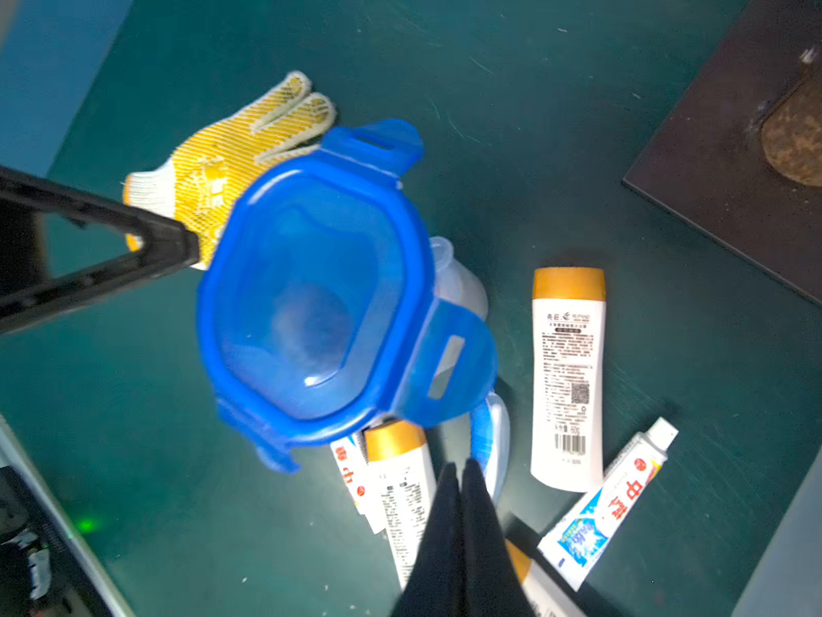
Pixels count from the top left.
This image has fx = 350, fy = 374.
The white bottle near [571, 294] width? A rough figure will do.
4cm
